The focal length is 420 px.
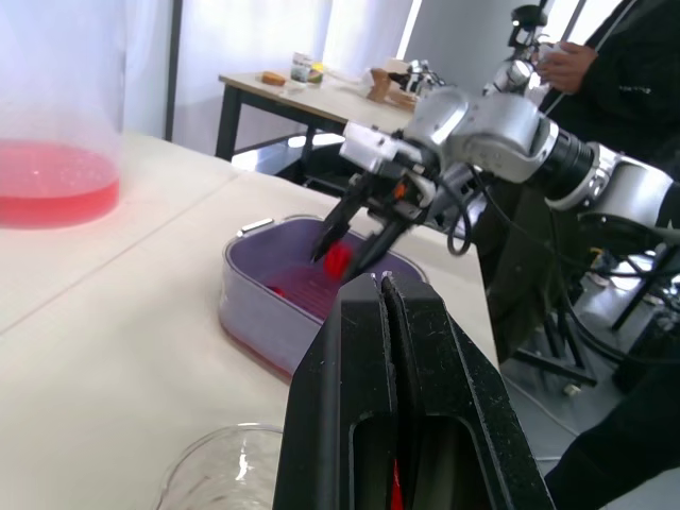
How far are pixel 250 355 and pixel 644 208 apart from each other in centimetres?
33.6

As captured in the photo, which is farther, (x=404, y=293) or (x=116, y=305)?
(x=116, y=305)

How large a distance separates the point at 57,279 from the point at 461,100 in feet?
1.237

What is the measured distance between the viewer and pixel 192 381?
29.9 centimetres

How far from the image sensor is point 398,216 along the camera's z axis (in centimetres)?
33.6

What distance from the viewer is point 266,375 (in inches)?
12.65

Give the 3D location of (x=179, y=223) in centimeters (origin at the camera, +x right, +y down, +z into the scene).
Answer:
(-19.0, -3.7, 48.8)

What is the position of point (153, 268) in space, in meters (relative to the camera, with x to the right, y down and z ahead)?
(-0.182, 0.013, 0.404)

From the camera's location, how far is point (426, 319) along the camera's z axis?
71 millimetres

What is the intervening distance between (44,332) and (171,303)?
0.094 meters

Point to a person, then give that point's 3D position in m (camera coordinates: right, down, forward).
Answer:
(626, 64), at (0.593, -0.398, 0.859)

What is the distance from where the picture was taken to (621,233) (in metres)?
0.335

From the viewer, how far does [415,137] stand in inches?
13.45

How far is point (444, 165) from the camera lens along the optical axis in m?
0.351

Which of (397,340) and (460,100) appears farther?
(460,100)

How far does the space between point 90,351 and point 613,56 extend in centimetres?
105.6

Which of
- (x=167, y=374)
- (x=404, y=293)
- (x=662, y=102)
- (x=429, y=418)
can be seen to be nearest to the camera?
(x=429, y=418)

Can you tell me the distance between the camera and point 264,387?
0.311m
